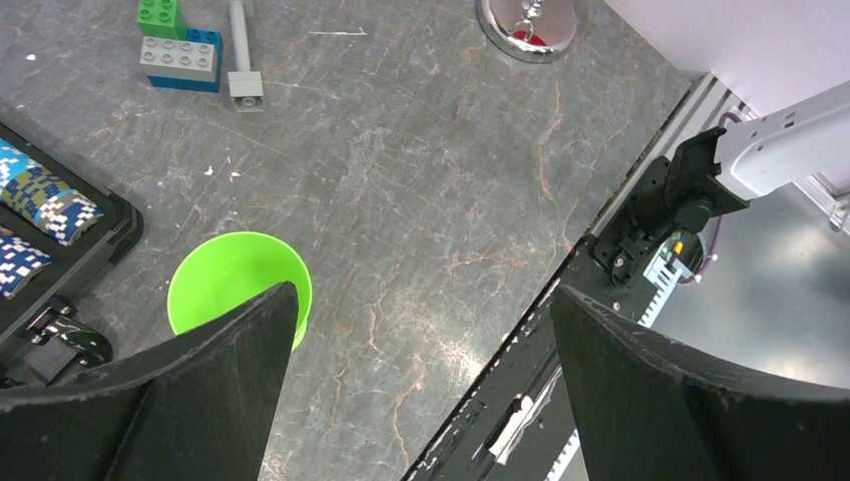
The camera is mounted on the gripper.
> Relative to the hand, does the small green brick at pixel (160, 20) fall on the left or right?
left
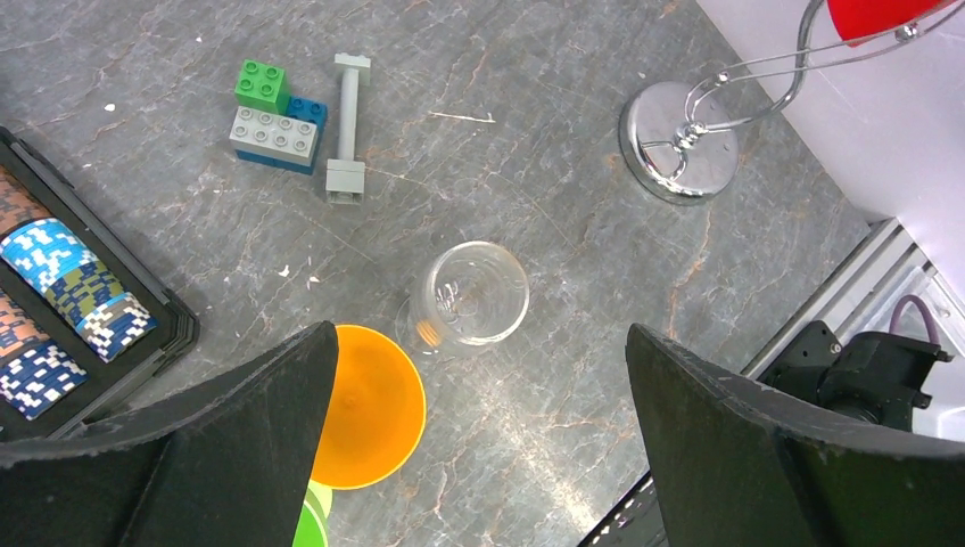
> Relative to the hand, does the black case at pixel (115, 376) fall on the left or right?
left
